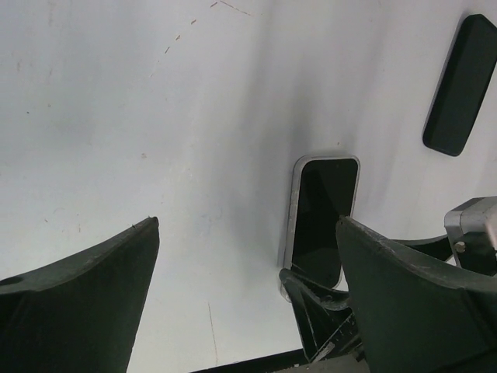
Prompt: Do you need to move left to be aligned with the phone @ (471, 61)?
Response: No.

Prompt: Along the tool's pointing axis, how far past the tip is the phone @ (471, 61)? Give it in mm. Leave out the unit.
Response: 246

